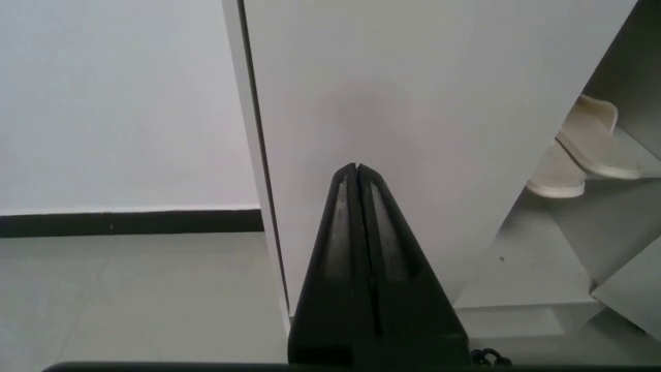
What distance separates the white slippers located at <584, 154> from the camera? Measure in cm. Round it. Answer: 41 centimetres.
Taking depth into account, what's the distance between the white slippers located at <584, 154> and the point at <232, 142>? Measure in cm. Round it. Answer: 52 centimetres.
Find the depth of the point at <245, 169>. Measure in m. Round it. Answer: 0.64 metres.
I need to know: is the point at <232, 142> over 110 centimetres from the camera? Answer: No.
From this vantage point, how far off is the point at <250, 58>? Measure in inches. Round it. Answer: 8 inches.
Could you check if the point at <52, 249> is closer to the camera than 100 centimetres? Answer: Yes.
